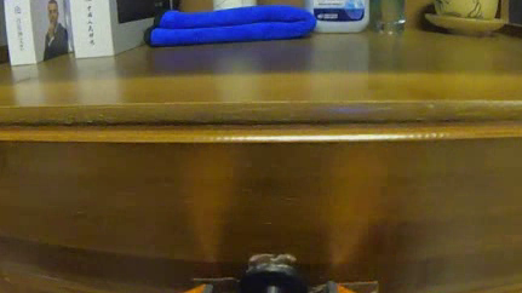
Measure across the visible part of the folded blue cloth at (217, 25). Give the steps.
Actual size: about 13.2 cm
Opposite edges: (152, 29), (317, 20)
Size in the image = sqrt((317 - 152)^2 + (29 - 20)^2) = 165 px
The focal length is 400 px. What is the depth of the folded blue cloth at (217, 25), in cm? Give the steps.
Depth = focal length * actual size / size in the image = 400 * 13.2 / 165 = 32.0 cm
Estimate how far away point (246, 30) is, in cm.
29.7
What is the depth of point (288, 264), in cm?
13.8
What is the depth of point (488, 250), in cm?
13.9
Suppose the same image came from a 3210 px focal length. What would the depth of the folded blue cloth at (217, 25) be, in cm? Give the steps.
Depth = focal length * actual size / size in the image = 3210 * 13.2 / 165 = 256.8 cm
